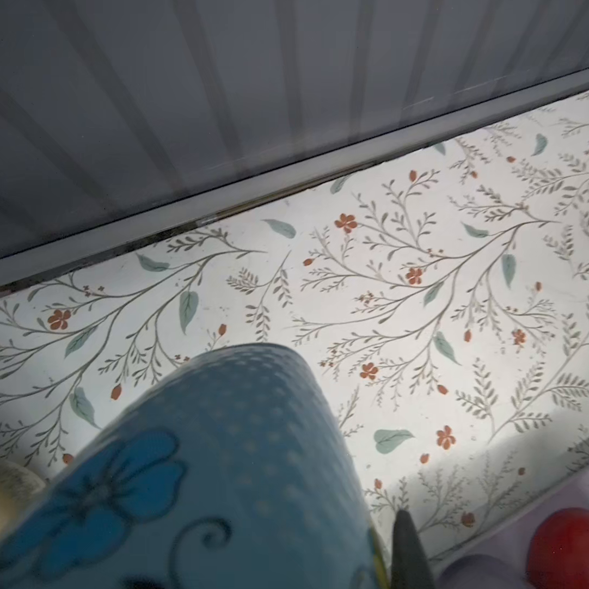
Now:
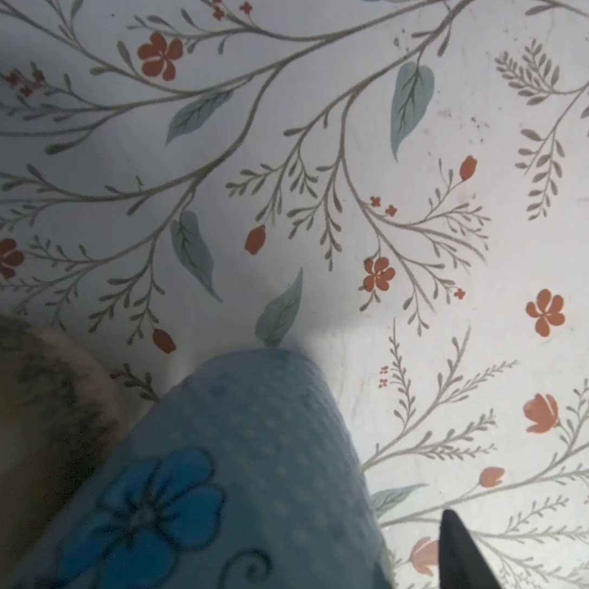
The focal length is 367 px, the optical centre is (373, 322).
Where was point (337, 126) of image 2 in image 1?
[153, 327]
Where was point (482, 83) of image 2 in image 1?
[222, 291]
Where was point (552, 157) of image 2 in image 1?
[263, 314]
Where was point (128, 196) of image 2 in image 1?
[45, 389]
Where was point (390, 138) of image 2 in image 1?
[180, 326]
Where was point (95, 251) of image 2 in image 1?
[27, 421]
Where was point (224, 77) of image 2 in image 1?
[92, 320]
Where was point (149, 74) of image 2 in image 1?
[54, 329]
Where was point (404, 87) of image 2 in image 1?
[184, 302]
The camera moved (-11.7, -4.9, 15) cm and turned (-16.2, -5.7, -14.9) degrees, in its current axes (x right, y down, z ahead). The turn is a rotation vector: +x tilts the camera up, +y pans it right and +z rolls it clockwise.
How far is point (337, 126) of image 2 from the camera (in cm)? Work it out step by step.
Match in image 1: (153, 327)
Lens distortion: small, but non-square pixels can throw off triangulation
Depth ≈ 14.1 cm
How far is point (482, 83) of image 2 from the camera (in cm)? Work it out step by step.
Match in image 1: (222, 291)
Lens distortion: small, but non-square pixels can throw off triangulation
Depth ≈ 14.2 cm
